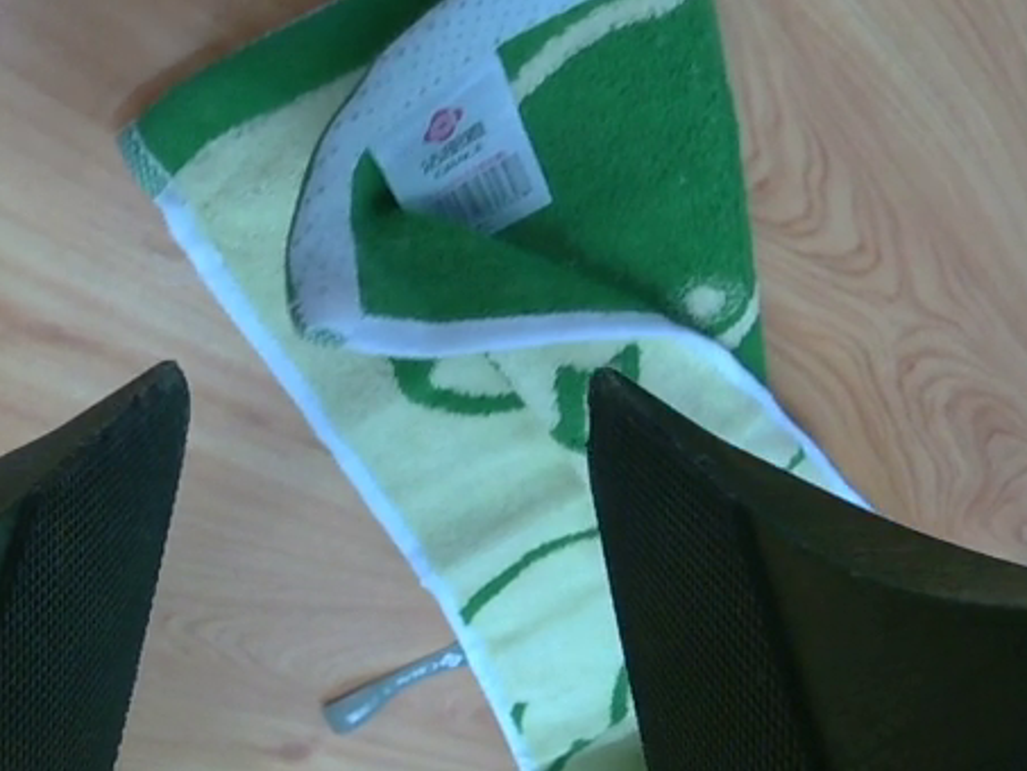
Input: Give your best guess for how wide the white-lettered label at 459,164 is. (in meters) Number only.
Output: 0.030
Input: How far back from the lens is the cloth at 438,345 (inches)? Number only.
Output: 7.6
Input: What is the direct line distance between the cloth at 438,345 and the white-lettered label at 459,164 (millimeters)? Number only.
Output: 39
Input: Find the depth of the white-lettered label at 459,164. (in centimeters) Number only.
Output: 18.4
